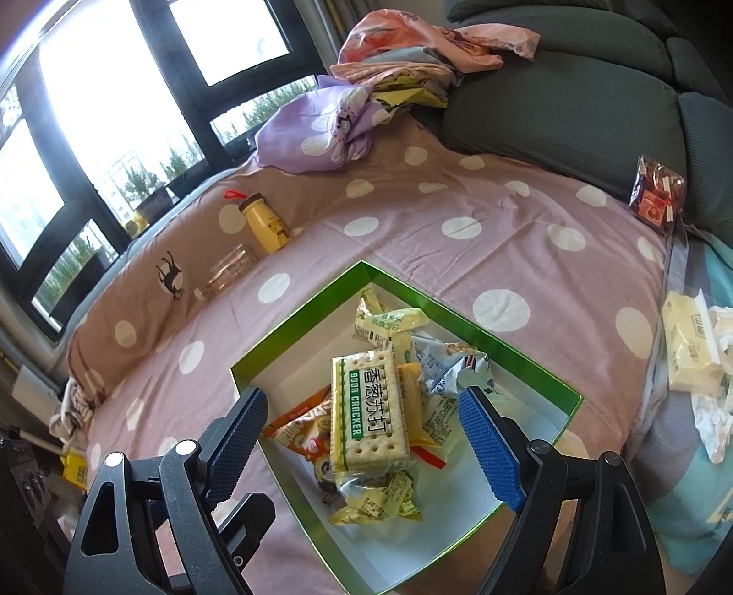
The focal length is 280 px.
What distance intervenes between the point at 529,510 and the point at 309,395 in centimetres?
29.6

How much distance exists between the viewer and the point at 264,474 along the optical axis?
26.7cm

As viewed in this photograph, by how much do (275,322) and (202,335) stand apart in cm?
19.0

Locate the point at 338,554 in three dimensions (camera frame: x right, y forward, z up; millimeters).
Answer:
(-19, 149, -177)

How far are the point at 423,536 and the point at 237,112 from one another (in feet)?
5.001

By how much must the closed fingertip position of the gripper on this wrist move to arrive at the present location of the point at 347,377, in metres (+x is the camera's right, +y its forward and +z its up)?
(-0.016, 0.106, -0.018)

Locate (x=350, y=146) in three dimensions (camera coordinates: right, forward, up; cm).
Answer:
(-3.2, 57.5, 38.7)

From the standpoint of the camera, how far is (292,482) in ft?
0.673

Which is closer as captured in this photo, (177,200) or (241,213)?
(241,213)

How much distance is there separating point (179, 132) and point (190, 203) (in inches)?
29.54

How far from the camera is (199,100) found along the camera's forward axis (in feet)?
2.616

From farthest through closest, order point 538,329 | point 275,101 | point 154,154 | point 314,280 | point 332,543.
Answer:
point 275,101 > point 154,154 > point 314,280 > point 538,329 > point 332,543

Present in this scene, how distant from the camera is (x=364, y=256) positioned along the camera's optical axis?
45.8cm

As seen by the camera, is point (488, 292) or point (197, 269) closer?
point (488, 292)

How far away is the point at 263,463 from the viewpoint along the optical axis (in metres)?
0.277

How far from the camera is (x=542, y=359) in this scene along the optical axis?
0.248m

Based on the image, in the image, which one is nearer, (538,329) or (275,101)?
(538,329)

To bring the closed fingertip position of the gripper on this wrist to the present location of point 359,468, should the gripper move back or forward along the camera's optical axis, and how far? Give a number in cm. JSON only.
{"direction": "forward", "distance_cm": 5.2}

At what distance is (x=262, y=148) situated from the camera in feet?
1.840

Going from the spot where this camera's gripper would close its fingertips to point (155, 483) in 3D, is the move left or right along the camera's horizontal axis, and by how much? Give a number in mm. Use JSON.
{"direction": "left", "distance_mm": 63}

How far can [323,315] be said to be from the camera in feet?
1.101

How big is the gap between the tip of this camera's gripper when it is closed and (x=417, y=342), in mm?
109

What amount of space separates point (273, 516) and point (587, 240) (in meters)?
0.506

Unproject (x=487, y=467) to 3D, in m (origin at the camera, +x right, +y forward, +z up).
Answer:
(0.042, 0.080, -0.053)

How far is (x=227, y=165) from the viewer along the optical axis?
3.454 feet

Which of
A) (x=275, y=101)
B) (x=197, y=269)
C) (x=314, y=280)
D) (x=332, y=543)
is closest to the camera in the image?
(x=332, y=543)

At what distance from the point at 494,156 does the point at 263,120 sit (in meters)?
1.120
